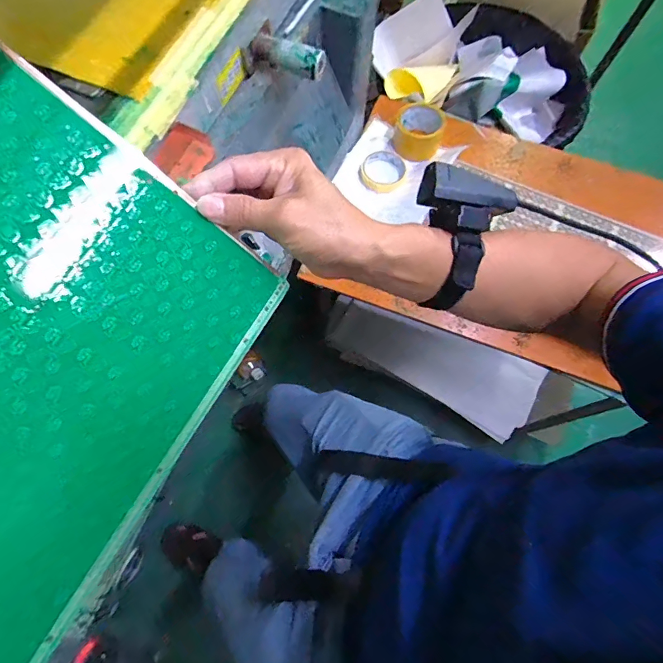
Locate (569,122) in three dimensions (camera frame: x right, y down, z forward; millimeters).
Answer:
(618, -543, 1130)

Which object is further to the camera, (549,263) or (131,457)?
(549,263)

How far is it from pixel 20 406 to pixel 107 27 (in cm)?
48.4

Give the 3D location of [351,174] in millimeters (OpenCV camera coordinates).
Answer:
(41, -321, 887)

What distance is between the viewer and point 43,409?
0.831 ft

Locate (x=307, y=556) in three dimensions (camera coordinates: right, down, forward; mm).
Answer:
(-29, 278, 537)

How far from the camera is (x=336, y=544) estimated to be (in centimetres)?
53.6

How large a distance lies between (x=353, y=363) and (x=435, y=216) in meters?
0.938

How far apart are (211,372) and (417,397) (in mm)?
1003

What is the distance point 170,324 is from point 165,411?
56 millimetres

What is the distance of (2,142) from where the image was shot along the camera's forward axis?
0.242 m

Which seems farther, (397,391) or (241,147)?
(397,391)

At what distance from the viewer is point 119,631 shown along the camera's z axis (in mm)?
1050

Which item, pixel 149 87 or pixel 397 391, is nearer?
pixel 149 87

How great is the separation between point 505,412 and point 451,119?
73.2 centimetres

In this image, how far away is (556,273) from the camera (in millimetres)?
349

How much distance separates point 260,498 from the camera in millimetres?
1309

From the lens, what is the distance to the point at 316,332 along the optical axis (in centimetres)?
126.3

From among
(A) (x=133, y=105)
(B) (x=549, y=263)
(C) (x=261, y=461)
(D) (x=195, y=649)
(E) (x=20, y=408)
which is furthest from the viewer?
(C) (x=261, y=461)

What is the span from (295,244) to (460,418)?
3.304 ft

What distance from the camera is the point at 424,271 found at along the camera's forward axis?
0.326 metres

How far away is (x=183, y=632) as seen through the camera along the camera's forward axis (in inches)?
42.20

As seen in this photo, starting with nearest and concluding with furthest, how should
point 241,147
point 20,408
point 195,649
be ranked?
1. point 20,408
2. point 241,147
3. point 195,649
